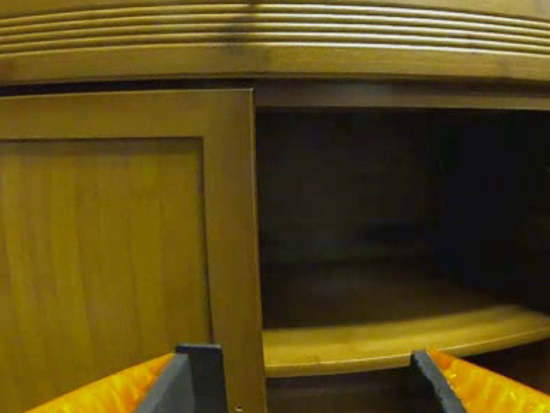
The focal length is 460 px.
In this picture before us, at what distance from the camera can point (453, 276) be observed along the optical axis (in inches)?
20.30

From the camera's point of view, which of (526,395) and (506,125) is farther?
(506,125)

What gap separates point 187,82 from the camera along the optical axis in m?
0.289

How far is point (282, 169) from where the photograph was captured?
64.3cm

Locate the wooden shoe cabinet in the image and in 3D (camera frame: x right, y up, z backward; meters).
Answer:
[258, 12], at (-0.013, 0.148, -0.279)

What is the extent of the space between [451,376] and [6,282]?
30.4 cm

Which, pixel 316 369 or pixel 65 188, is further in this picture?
pixel 316 369

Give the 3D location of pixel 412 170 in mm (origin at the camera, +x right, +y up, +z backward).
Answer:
(208, 59, -663)

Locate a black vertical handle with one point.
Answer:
[208, 409]

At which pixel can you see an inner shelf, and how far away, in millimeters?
[385, 324], 382 millimeters

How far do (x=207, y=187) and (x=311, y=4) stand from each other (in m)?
0.159

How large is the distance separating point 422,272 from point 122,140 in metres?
0.414

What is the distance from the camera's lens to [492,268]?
18.64 inches

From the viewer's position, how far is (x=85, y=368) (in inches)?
12.17

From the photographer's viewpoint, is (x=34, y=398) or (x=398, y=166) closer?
(x=34, y=398)

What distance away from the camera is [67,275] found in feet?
0.977

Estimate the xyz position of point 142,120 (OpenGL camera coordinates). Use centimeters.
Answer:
(-8.8, 6.2, -28.4)

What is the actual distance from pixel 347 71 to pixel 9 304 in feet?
1.034

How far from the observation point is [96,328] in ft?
1.002

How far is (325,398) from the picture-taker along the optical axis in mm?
679
